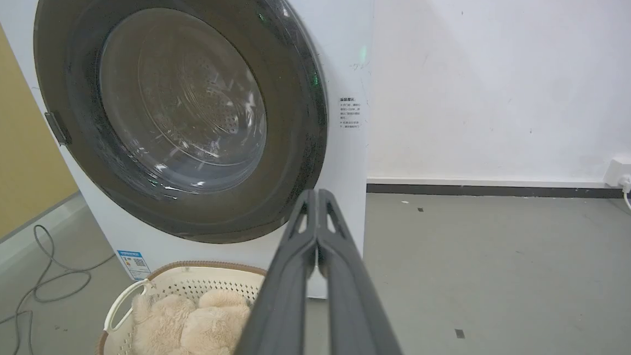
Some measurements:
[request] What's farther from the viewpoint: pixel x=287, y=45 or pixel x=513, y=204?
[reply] pixel x=513, y=204
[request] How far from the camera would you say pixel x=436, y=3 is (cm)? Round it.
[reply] approximately 73 cm
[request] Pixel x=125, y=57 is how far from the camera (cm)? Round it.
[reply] approximately 44 cm
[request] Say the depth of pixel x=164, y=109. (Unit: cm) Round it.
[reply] approximately 50 cm
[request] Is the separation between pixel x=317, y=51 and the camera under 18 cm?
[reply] no
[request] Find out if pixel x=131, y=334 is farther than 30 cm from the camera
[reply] yes
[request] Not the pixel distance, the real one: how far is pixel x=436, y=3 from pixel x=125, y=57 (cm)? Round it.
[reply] approximately 76 cm
